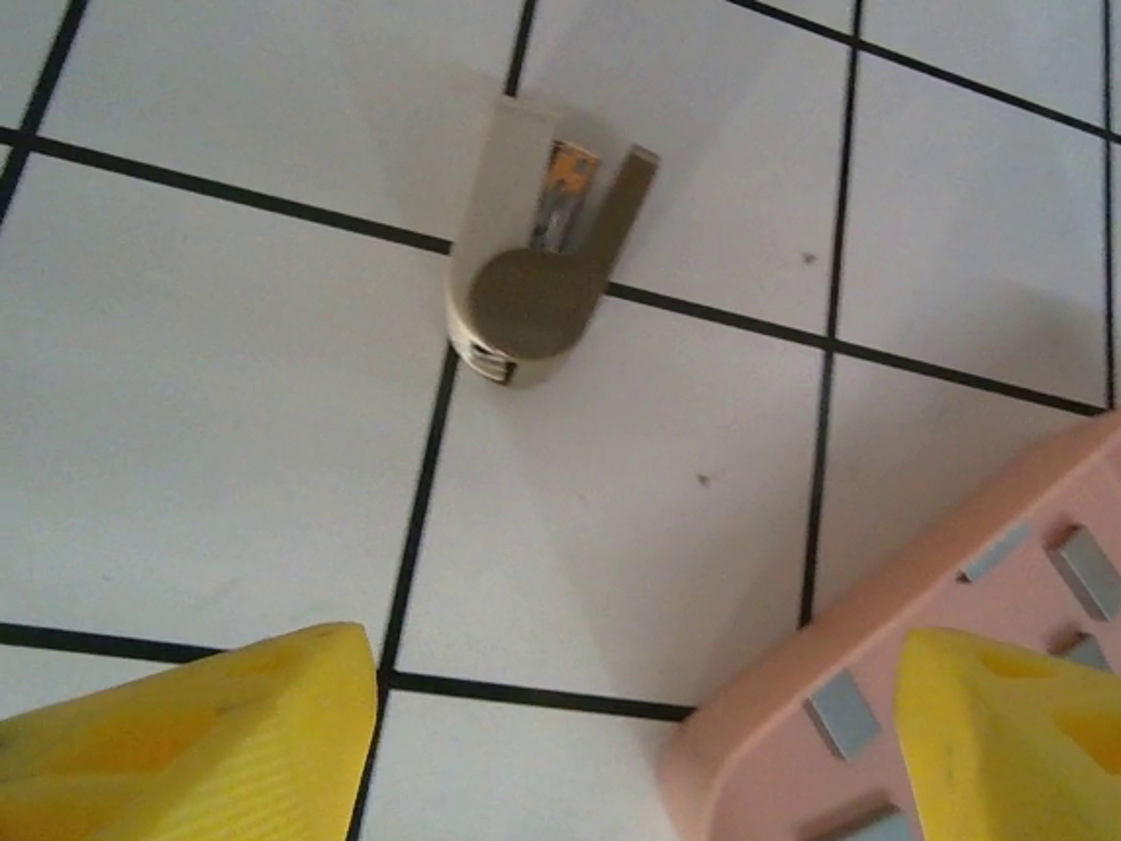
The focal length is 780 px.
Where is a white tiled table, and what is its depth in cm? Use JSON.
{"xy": [216, 416], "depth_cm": 16.9}
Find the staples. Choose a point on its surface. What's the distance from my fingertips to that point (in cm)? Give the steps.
Where the fingertips would meet: pixel (635, 663), depth ≈ 9.4 cm
Staples: pixel (1090, 573), depth ≈ 21.8 cm
Forward = object depth − fingertip depth = 21.8 − 9.4 = 12.4 cm
Right of the fingertips ≈ 13.1 cm
Down from the fingertips ≈ 2.1 cm
Distance = √(forward² + right² + down²) = √(12.4² + 13.1² + 2.1²) = 18.2 cm
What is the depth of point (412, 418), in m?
0.18
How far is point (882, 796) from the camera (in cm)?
19.1
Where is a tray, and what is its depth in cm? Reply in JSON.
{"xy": [922, 583], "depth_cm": 16.9}
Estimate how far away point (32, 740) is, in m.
0.07
